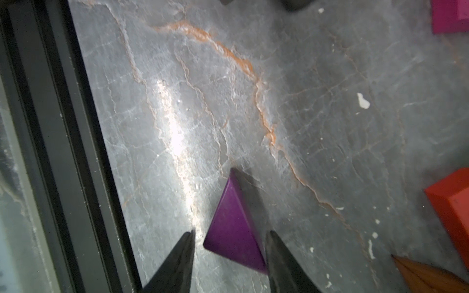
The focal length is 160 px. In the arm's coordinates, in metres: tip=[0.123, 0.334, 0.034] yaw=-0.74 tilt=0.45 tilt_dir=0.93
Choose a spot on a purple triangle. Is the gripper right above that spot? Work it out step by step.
Purple triangle: at (232, 228)
Spot straight below the gripper: (230, 237)
Offset right in the picture ~ 0.001 m
Offset up in the picture ~ 0.005 m
Picture right, in the arm's axes = (cos(yaw), sin(yaw)) = (cos(-0.74), sin(-0.74)) = (0.738, -0.674)
Picture up, in the arm's axes = (-sin(yaw), cos(yaw)) = (0.674, 0.738)
Move = offset right * picture right + offset up * picture up = 0.001 * (0.738, -0.674) + 0.005 * (0.674, 0.738) = (0.004, 0.003) m
Goal = tip + move = (0.123, 0.334) + (0.004, 0.003) = (0.127, 0.337) m
Length of the move = sqrt(0.004**2 + 0.003**2) = 0.005 m
Lined up (within 0.02 m)? 0.005 < 0.02, so yes
